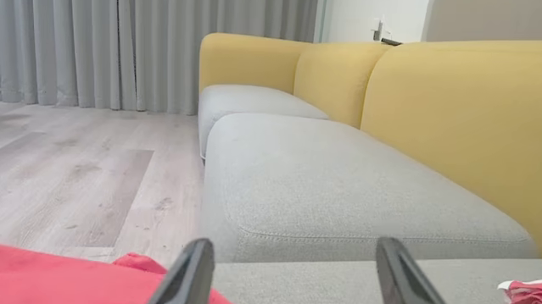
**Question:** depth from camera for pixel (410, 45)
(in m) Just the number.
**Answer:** 1.50

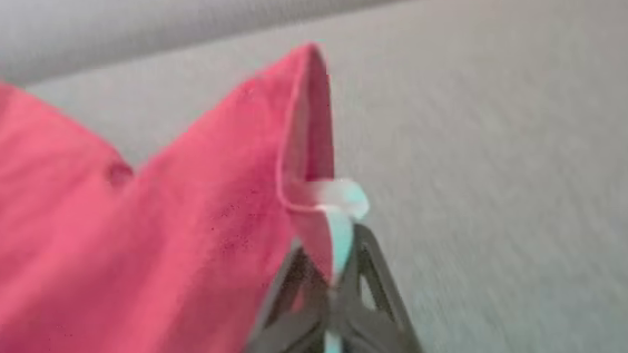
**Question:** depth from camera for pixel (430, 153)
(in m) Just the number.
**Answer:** 0.23

